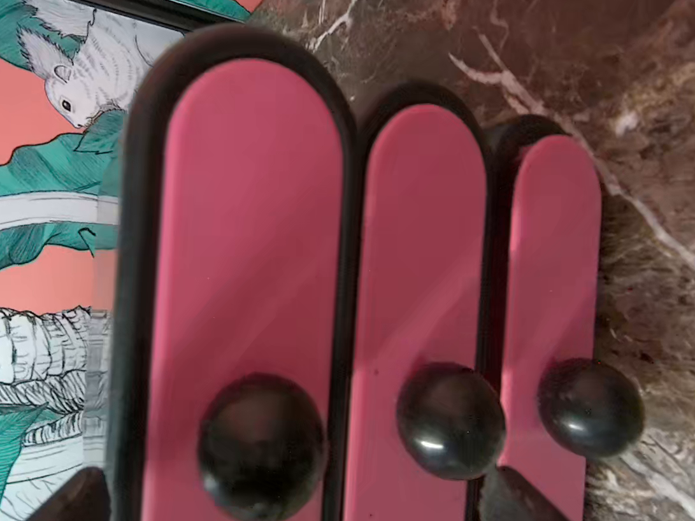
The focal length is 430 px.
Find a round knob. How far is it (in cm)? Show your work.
Location: (260, 434)
Edges: (197, 449), (325, 449)
Apparent size = 325 - 197 = 128 px
Physical size ~ 3.0 cm
Distance = focal length * physical size / apparent size = 430 * 3.0 / 128 = 10.1 cm
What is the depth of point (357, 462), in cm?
12.6
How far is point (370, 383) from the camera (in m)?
0.128
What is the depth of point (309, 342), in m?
0.119
